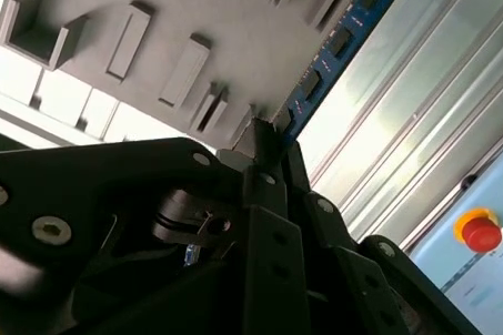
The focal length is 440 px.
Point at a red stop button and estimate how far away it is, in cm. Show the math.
Location: (480, 233)
Edges: (481, 217), (481, 252)
Size in pixels = 252 - 217 = 35 px
True size ≈ 2.9 cm
Depth = focal length * true size / size in pixels = 440 * 2.9 / 35 = 36.5 cm
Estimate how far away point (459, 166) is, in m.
0.383
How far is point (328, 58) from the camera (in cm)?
15.0
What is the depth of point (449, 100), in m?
0.353
